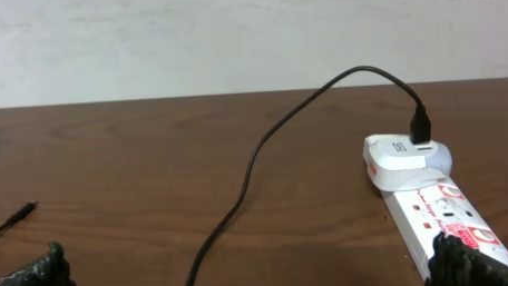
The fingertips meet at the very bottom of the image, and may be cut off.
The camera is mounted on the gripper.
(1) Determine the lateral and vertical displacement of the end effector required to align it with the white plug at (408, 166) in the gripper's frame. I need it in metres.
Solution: Right 0.144 m; down 0.074 m.
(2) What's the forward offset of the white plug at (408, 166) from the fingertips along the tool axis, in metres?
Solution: Around 0.211 m.
